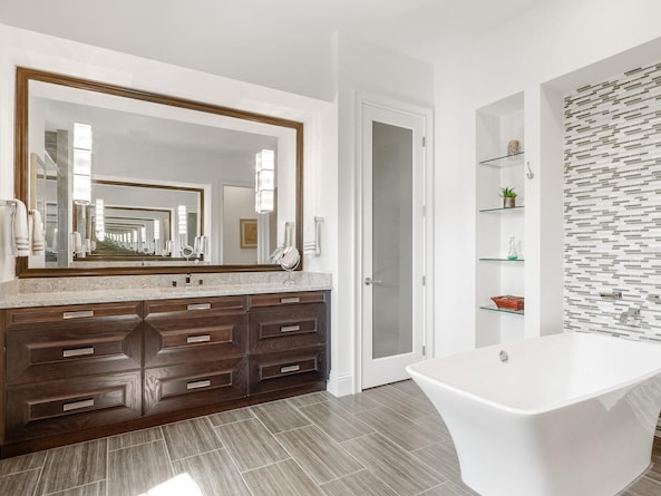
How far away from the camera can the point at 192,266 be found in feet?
10.5

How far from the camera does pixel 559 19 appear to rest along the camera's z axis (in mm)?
2688

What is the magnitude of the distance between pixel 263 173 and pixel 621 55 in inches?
106

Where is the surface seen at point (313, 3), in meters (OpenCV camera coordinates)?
(-0.12, -1.75, 2.81)

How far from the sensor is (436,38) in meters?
3.28

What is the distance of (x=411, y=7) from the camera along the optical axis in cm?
286

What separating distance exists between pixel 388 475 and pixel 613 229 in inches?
86.7

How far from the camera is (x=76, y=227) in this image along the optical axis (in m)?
2.82

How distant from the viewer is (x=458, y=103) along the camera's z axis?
3.49 metres

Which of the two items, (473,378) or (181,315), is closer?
(473,378)

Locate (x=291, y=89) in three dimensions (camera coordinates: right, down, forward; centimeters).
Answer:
(-31, -124, 306)

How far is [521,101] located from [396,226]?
4.59 ft

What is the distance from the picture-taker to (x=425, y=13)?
2.94m

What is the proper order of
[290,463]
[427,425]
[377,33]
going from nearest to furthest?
1. [290,463]
2. [427,425]
3. [377,33]

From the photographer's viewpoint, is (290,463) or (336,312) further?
(336,312)

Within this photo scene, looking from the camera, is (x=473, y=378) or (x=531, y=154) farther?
(x=531, y=154)

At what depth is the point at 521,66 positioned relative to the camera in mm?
2946

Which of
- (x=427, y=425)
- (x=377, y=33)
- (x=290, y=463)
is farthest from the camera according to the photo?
(x=377, y=33)

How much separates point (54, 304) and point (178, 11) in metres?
2.03

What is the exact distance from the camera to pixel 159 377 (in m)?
2.57

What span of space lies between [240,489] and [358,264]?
1868mm

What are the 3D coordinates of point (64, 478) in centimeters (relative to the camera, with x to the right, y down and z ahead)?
(-137, 118, 199)

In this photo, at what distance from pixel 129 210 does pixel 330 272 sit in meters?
1.66
